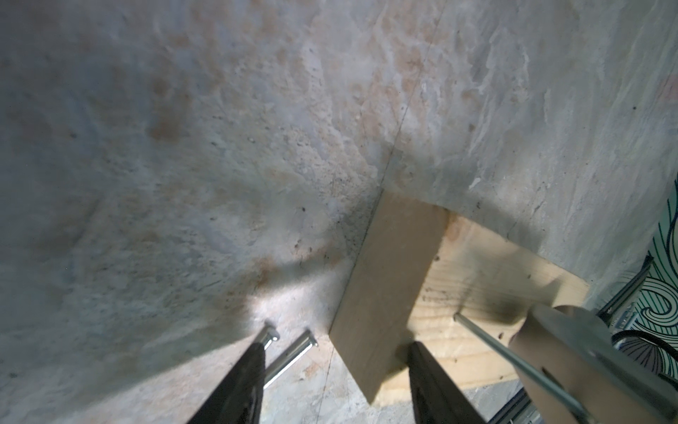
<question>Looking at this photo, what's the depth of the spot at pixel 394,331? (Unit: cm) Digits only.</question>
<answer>9.2</answer>
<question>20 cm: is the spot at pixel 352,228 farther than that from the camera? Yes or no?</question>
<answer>no</answer>
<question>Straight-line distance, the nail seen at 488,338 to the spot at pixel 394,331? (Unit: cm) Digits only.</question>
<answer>4.3</answer>
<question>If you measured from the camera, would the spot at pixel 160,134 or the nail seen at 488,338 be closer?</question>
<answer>spot at pixel 160,134</answer>
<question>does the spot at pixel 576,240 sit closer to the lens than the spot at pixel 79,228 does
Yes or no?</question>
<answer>no</answer>
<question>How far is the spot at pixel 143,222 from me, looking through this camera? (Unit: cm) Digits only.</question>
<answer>7.6</answer>
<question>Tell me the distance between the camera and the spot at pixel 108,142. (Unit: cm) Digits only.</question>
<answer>6.8</answer>
